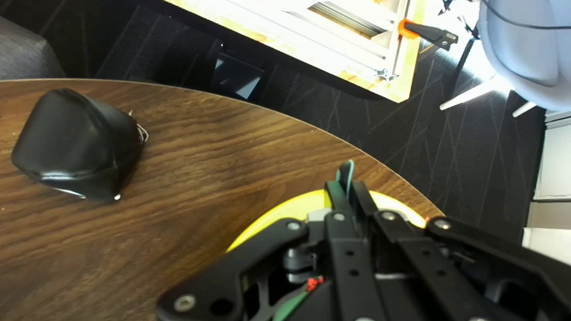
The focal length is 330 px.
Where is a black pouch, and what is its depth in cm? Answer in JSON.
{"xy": [76, 147], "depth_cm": 16.4}
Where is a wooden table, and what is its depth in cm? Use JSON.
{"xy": [187, 178], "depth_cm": 22.9}
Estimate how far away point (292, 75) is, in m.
1.373
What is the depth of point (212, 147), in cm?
23.7
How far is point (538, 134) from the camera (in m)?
1.788
